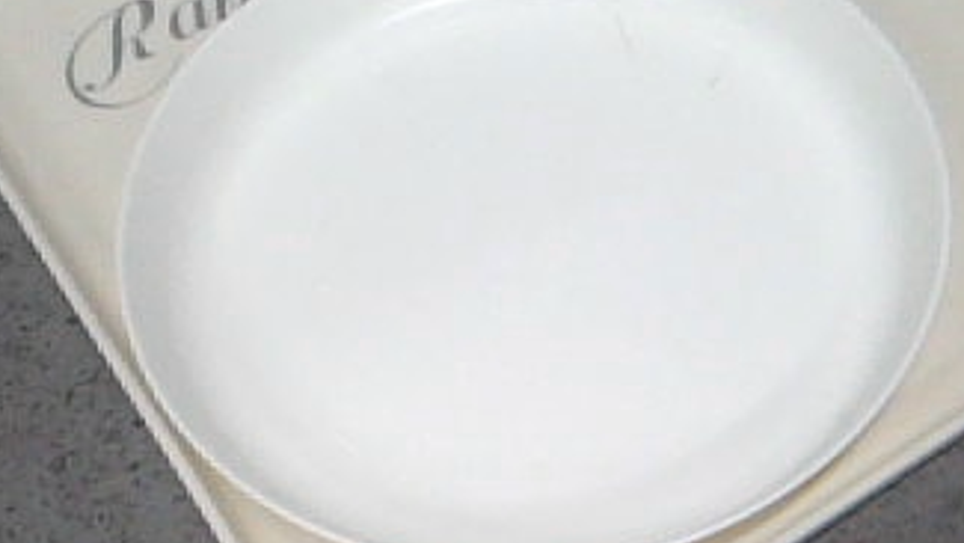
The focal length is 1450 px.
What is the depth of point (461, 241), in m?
0.337
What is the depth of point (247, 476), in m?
0.297
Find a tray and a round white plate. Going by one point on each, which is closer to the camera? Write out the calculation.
Tray: pixel (57, 16), depth ≈ 38.3 cm
Round white plate: pixel (532, 229), depth ≈ 33.8 cm
Comparison: 33.8 < 38.3
Answer: round white plate
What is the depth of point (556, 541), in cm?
29.7
